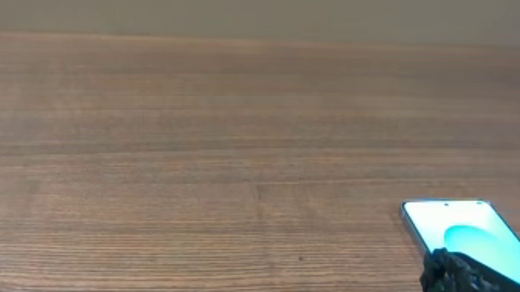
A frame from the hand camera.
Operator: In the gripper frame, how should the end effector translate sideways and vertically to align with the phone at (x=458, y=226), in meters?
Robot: Move the gripper 0.182 m right and 0.165 m down.
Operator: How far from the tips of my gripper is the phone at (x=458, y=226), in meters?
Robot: The gap is 0.320 m.
